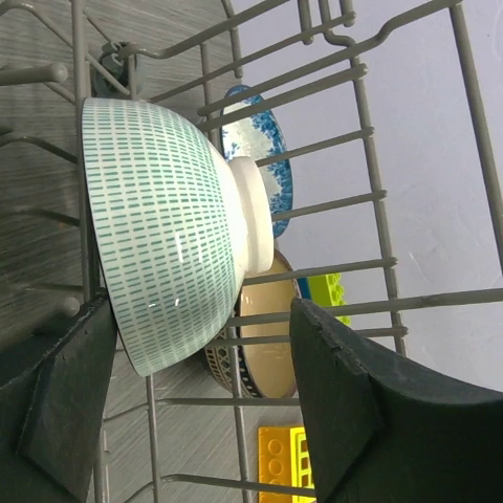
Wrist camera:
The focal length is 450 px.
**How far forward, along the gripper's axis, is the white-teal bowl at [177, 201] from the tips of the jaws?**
0.8 in

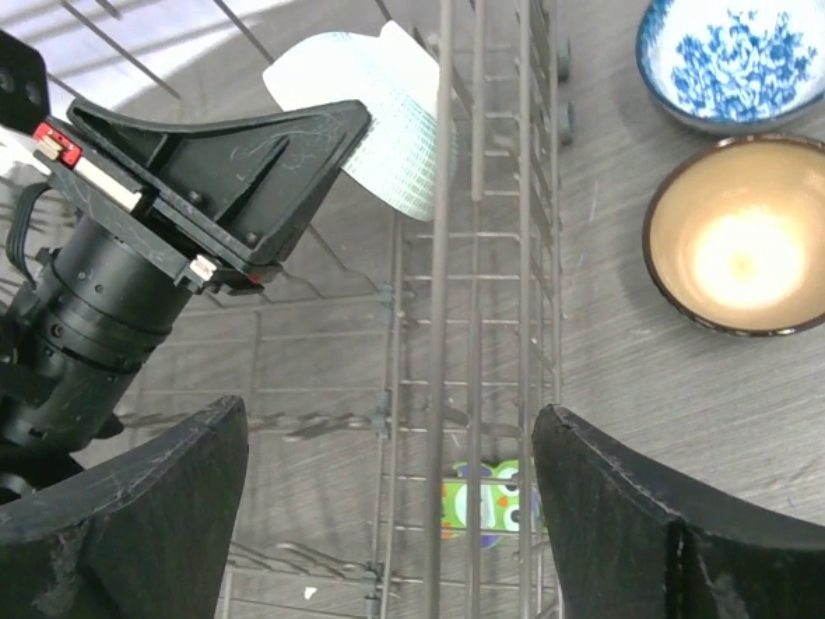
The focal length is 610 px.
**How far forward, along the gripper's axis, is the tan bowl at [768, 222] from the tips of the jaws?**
7.6 in

